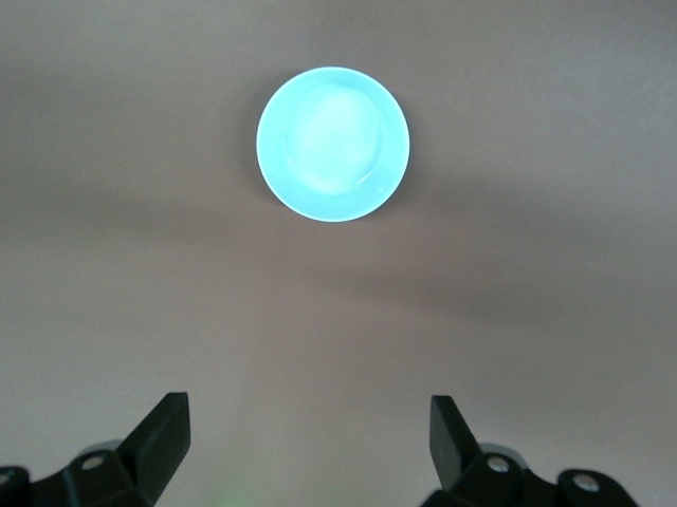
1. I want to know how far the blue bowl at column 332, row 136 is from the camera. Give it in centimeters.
around 35.6 cm
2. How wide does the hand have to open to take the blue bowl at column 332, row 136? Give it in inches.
around 4.7 in
